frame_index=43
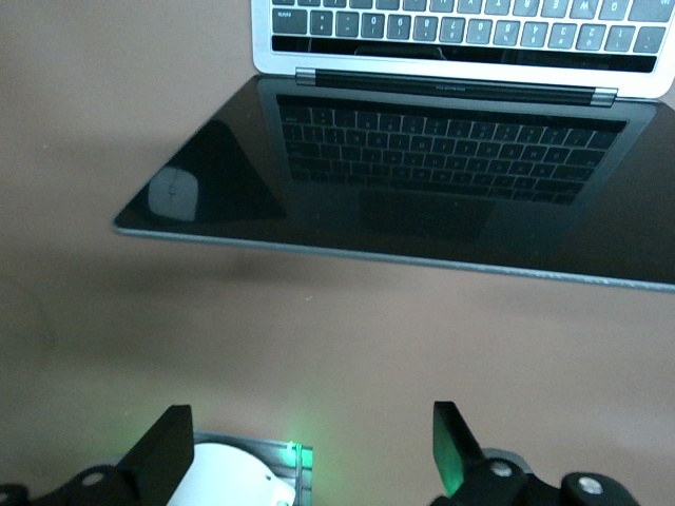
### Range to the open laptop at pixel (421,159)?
218 millimeters

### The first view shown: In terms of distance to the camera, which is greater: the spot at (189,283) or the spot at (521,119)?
The spot at (189,283)

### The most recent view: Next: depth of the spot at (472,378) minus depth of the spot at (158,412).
-83 millimeters

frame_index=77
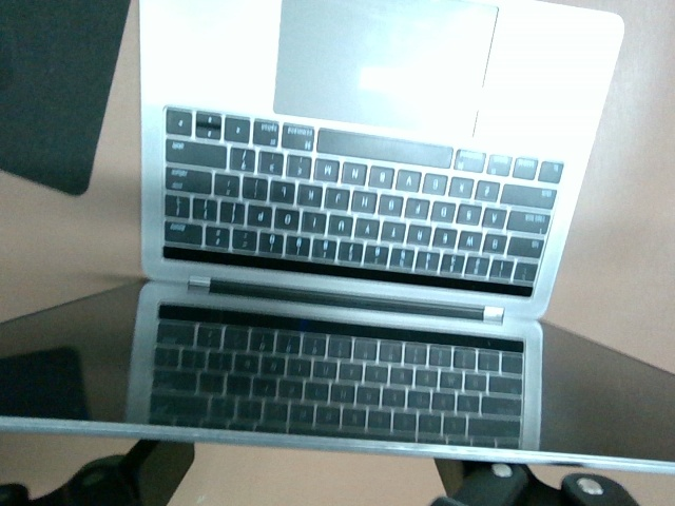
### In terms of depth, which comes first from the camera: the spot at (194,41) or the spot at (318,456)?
The spot at (194,41)

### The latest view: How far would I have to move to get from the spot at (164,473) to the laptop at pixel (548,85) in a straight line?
301 millimeters

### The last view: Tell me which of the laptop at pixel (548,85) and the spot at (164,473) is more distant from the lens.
The laptop at pixel (548,85)

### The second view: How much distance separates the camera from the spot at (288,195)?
280 millimeters

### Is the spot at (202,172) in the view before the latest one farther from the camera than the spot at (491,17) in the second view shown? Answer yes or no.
No

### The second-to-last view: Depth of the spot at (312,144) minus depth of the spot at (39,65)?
-111 millimeters

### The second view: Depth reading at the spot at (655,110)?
279 millimeters

